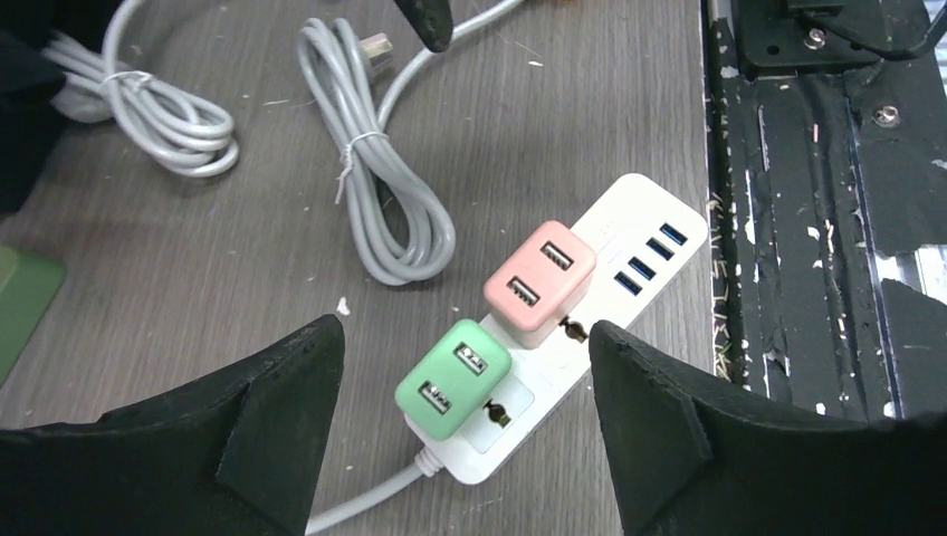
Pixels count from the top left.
Which sideways nudge to the green power strip at (30,274) is the risky one with the green plug at (445,388) nearby, right or left from the camera's view?
=> right
Someone meant to say 'the left one' of the green power strip at (30,274) and the green plug at (445,388), as the camera sees them, but said 'the right one' by mistake. Which did they intend, the green plug at (445,388) or the green power strip at (30,274)?
=> the green power strip
Suppose scene points in front of the lens get negative z values. Which object's z is the minimum of the two, the green plug at (445,388) or the green power strip at (30,274)?
=> the green power strip
Assuming the green power strip at (30,274) and the green plug at (445,388) were identical in real size, which would cover more pixels, the green plug at (445,388) or the green power strip at (30,274)?
=> the green plug
